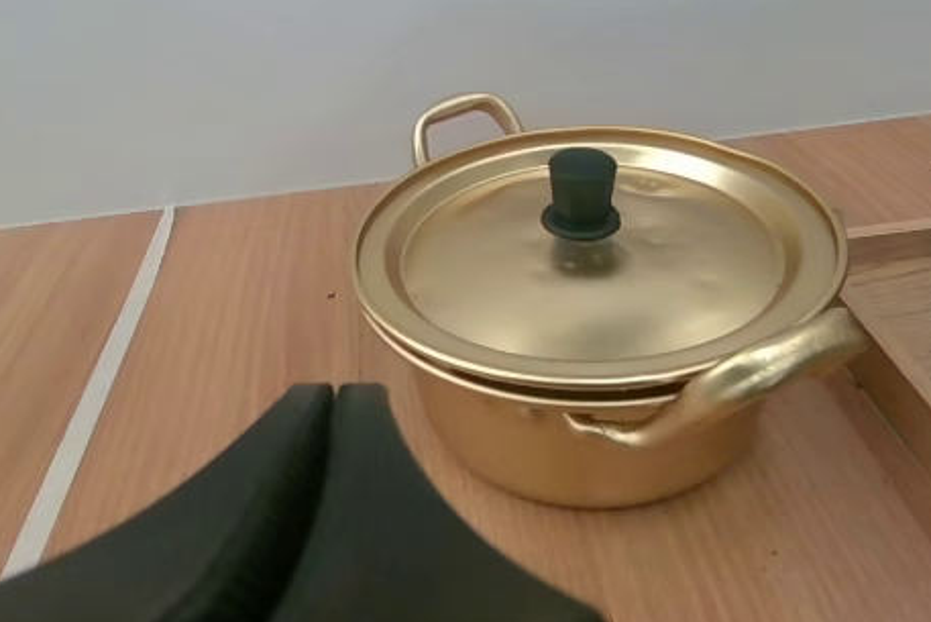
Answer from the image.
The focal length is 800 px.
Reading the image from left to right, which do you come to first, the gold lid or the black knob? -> the black knob
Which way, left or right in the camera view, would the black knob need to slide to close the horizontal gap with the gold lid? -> right
